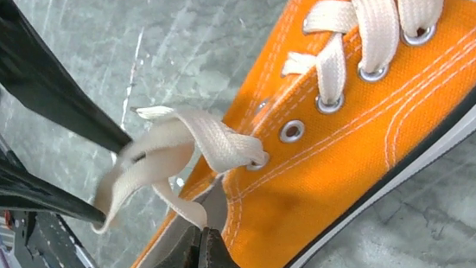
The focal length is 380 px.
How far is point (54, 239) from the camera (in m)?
0.423
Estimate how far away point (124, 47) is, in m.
0.293
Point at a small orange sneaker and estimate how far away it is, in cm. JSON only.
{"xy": [391, 65], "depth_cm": 12.0}
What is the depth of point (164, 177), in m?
0.148
